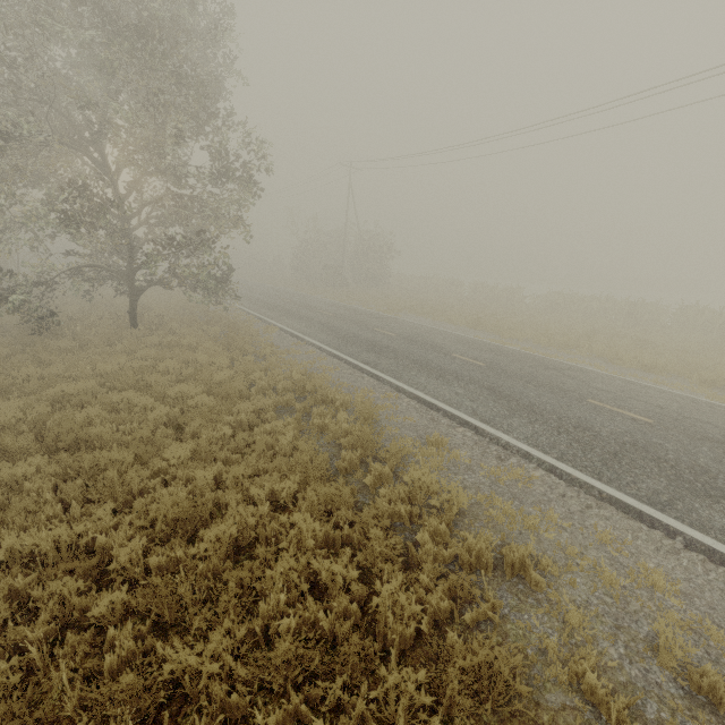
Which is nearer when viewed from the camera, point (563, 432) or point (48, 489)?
point (48, 489)

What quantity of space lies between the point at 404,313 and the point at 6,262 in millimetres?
24987

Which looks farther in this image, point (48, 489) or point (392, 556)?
point (48, 489)

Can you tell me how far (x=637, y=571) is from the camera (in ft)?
15.9

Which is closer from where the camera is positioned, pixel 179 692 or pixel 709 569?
pixel 179 692

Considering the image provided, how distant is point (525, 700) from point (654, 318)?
26026 millimetres

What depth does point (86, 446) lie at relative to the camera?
7359 mm

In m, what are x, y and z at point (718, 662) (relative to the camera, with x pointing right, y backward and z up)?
(3.72, -3.78, -3.13)

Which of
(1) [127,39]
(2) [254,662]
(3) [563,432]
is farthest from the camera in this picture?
(1) [127,39]

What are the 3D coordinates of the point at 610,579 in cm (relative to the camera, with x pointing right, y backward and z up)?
(316, -463, -277)

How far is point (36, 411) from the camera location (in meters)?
8.55

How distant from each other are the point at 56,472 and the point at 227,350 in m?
7.39

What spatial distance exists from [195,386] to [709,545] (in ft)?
34.7

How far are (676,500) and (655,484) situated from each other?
1.34ft

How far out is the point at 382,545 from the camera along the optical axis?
4855mm

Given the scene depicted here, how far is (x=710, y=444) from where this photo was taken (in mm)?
7711

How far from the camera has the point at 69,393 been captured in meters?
9.59

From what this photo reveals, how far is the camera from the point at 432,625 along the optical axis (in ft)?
13.7

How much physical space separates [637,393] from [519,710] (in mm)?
10038

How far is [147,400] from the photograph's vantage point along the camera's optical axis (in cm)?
877

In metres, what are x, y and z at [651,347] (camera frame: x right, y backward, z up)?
(13.61, -17.05, 0.72)

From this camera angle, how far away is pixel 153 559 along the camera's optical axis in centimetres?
464

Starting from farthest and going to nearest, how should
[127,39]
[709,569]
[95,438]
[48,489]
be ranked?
[127,39] > [95,438] > [48,489] > [709,569]
